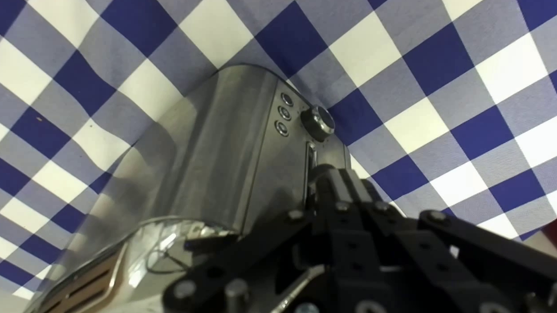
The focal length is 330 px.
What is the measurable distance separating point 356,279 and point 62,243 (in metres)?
0.431

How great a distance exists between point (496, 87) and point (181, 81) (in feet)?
0.847

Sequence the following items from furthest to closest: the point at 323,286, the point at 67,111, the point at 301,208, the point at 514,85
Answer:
the point at 67,111
the point at 514,85
the point at 301,208
the point at 323,286

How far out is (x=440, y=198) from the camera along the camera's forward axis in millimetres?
332

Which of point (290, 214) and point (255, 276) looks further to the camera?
point (290, 214)

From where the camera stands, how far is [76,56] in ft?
0.870

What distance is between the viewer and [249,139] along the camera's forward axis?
181 millimetres

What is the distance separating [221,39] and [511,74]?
0.755 ft

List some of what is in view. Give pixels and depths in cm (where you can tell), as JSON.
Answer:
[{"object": "dark lever", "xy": [323, 169]}, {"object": "control knob", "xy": [323, 122], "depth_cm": 22.9}]

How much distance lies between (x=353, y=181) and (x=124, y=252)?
0.347 feet

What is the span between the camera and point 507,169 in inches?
12.14

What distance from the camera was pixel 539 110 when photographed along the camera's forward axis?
0.273 metres

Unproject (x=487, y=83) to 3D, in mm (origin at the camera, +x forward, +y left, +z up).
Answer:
(263, -169, 59)

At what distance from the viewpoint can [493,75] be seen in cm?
25.9

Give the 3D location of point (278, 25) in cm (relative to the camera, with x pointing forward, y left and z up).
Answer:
(24.6, 0.0, 9.9)

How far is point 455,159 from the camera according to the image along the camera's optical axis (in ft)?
1.001

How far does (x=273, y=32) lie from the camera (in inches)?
9.79

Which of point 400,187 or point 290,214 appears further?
point 400,187
